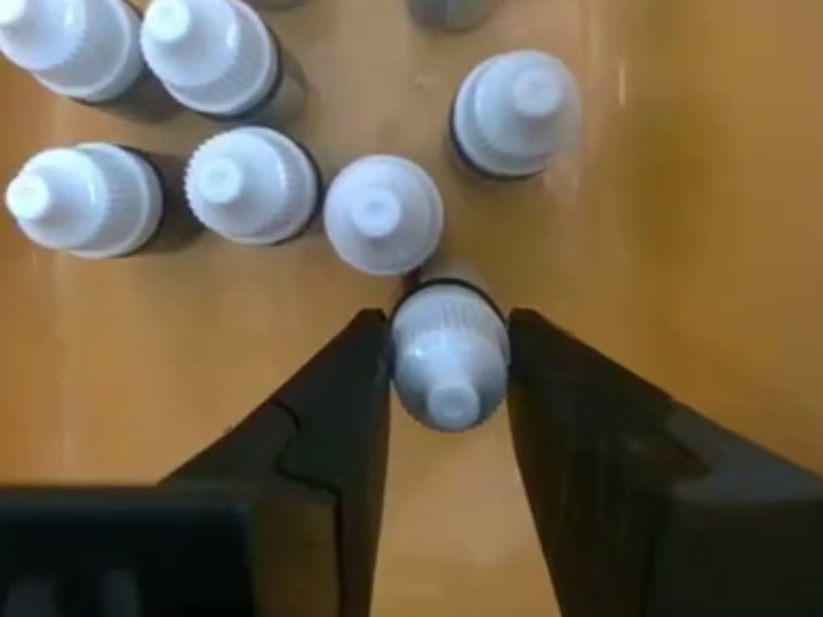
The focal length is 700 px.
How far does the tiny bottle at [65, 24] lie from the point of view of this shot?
Maybe 9.6 centimeters.
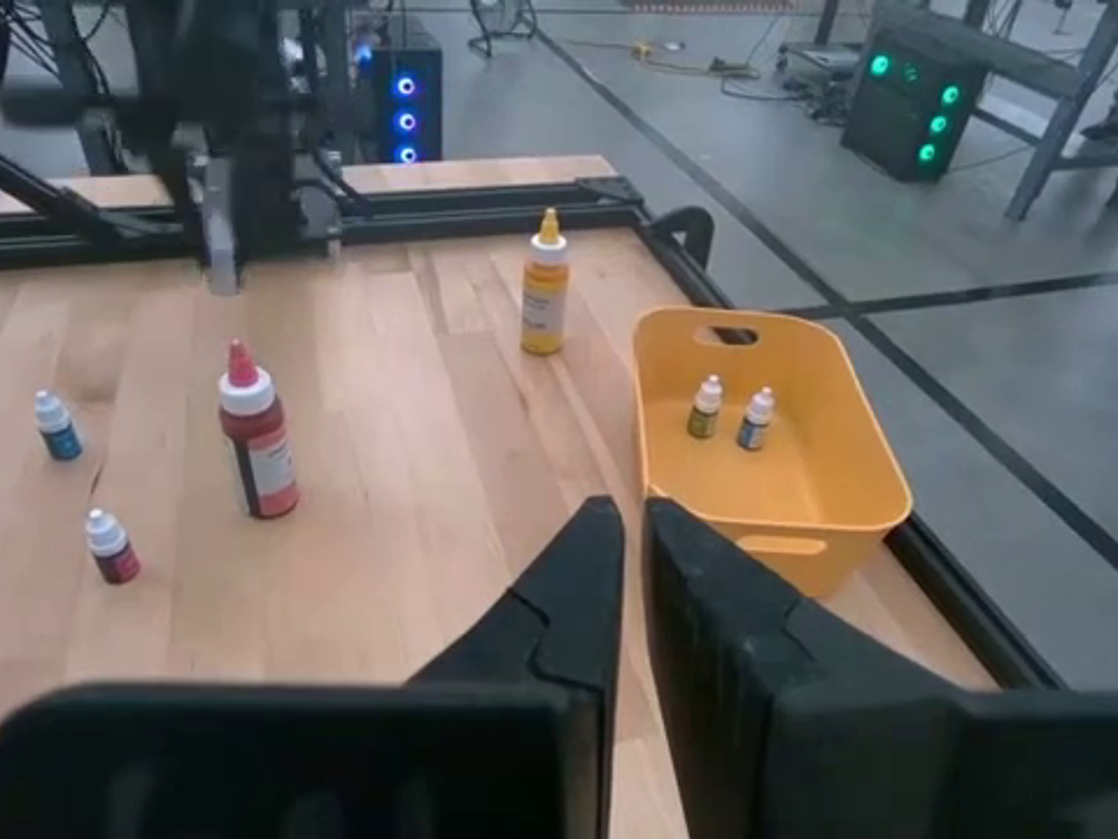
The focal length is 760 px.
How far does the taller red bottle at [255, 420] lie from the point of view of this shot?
Maybe 42.0 centimeters.
